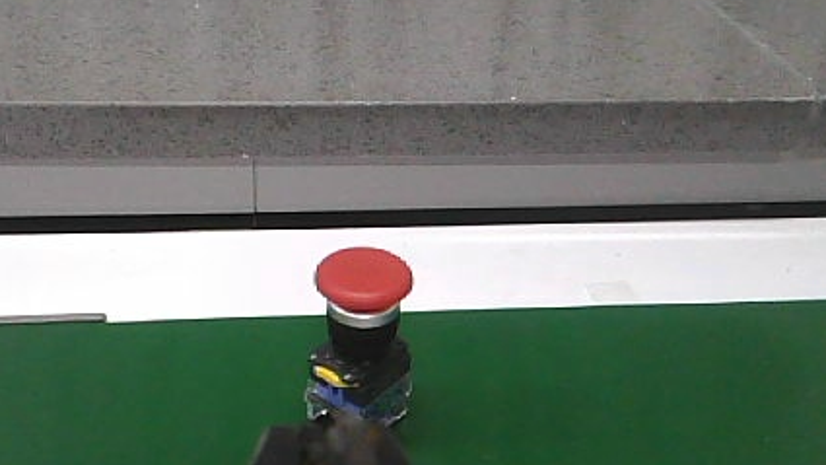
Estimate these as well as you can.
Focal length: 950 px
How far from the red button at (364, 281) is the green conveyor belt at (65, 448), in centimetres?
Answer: 14.3 cm.
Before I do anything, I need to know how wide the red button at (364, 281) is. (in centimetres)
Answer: 3.6 cm.
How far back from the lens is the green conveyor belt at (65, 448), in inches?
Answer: 15.4 in.
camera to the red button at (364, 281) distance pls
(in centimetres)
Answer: 35.6 cm.
